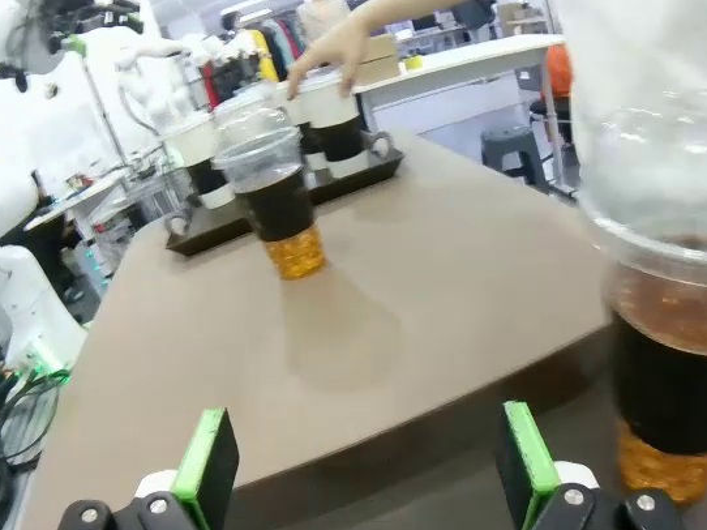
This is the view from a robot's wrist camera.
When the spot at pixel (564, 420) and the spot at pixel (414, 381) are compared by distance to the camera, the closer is the spot at pixel (564, 420).
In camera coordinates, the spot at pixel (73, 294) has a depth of 340.7 centimeters.
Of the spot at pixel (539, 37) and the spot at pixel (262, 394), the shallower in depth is the spot at pixel (262, 394).
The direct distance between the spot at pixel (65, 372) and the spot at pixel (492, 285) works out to 75.0 centimeters.
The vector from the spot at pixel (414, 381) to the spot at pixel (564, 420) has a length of 10.9 centimeters.
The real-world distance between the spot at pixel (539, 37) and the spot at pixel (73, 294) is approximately 376.2 centimeters.
